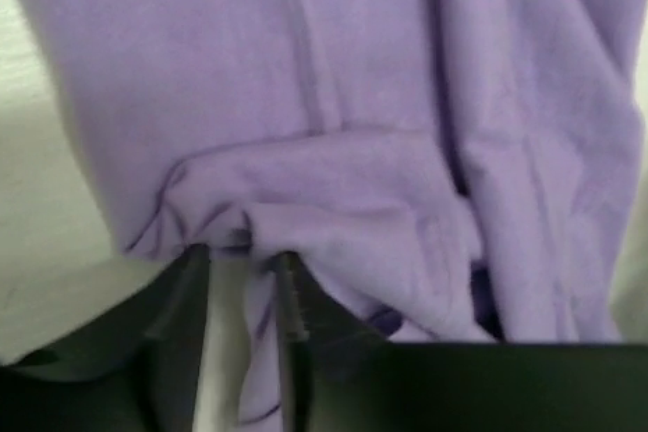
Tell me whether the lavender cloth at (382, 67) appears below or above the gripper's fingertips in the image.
Above.
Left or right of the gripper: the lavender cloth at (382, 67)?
Right.
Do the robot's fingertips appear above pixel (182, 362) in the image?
Yes.
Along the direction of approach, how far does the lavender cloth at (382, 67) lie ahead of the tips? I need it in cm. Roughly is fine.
6 cm.
